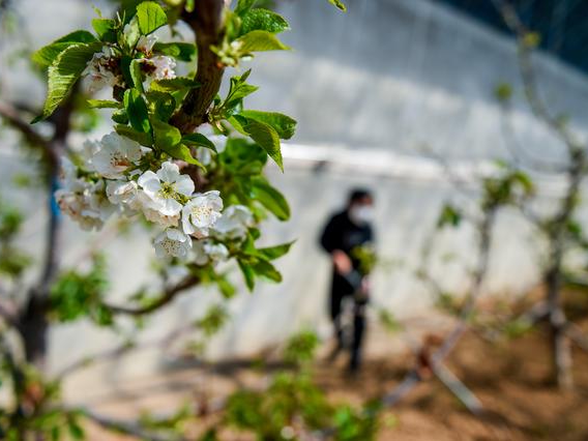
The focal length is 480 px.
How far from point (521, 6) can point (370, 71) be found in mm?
1691

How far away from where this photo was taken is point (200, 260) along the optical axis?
0.86 m

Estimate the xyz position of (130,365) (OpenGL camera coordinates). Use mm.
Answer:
(-1176, -1049, -3451)

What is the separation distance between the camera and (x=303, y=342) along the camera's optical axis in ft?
8.10

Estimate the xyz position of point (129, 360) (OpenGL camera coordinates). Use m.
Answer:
(-1.17, -1.00, -3.43)

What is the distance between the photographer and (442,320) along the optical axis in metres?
5.14

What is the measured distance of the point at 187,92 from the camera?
702mm

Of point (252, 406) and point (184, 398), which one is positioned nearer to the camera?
point (252, 406)

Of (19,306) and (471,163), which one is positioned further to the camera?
(471,163)

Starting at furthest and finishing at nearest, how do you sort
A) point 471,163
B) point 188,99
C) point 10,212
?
point 471,163 → point 10,212 → point 188,99

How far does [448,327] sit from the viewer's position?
499 centimetres

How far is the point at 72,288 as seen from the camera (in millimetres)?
1686

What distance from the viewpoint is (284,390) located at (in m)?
2.10

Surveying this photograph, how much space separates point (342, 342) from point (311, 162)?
5.45 feet

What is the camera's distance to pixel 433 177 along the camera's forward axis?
4619 mm

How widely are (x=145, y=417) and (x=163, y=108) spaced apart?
6.28 feet

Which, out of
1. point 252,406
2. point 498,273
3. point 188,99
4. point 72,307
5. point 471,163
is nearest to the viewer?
point 188,99

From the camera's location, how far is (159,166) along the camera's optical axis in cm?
68

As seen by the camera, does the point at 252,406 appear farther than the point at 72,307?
Yes

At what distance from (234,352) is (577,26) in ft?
15.7

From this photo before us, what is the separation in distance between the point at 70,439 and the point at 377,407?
1881 millimetres

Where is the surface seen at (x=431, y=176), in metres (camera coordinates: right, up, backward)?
(1.33, 0.43, -4.60)

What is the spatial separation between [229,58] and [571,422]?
369 cm
